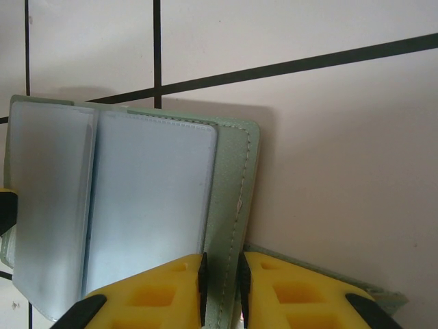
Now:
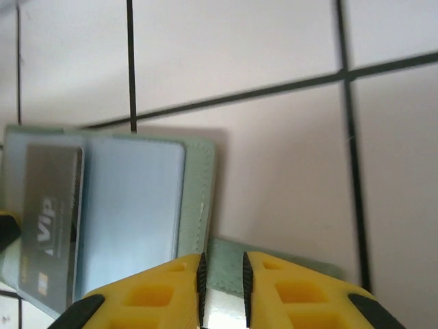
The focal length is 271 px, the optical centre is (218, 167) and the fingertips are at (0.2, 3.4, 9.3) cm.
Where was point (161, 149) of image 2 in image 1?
[187, 130]
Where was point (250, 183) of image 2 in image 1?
[303, 178]
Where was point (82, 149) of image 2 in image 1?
[91, 126]
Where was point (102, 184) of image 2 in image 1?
[116, 168]
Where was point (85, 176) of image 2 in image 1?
[95, 158]
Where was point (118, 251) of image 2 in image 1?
[129, 247]
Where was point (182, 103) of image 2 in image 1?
[219, 71]
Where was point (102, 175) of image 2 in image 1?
[117, 157]
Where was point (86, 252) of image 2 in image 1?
[93, 245]
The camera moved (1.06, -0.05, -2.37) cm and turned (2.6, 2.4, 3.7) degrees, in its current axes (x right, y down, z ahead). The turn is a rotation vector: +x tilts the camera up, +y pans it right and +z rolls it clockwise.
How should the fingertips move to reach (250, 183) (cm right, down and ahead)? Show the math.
Same point in image 1: (303, 178)
Lens distortion: small
With the camera's turn undone = (303, 178) rotated by (-2.6, -2.4, -3.7) degrees = (292, 185)
Disparity in x = 292 - 250 = 42 px
Pixels from centre = 292 - 218 = 74 px
Depth = (focal length × move right - pixels from centre × move ahead) / disparity = (271 × 1.06 - 74 × (-2.37)) / 42 = (287.26 - (-175.38)) / 42 = 462.64 / 42 = 11.0 cm
Right of the camera = (x - centre x) × depth / focal length = (250 - 218) × 11.0 / 271 = 1.3 cm
Down from the camera = (y - centre y) × depth / focal length = (183 - 167) × 11.0 / 271 = 0.6 cm
From the fingertips = (right, down, depth) - fingertips = (1.3, 0.6, 11.0) - (0.2, 3.4, 9.3) = (1.1, -2.8, 1.7) cm
Between the fingers? no
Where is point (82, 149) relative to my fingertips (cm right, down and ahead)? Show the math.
Same point in image 1: (91, 126)
Lens distortion: small
With the camera's turn undone = (91, 126) rotated by (-2.6, -2.4, -3.7) degrees = (76, 147)
Disparity in x = 76 - 82 = -6 px, too small to triangulate
Depth ≈ 13.9 cm
Right of the camera = (x - centre x) × depth / focal length = (82 - 218) × 13.9 / 271 = -7.0 cm
Down from the camera = (y - centre y) × depth / focal length = (149 - 167) × 13.9 / 271 = -0.9 cm
From the fingertips = (right, down, depth) - fingertips = (-7.0, -0.9, 13.9) - (0.2, 3.4, 9.3) = (-7.2, -4.3, 4.6) cm
Between the fingers? no
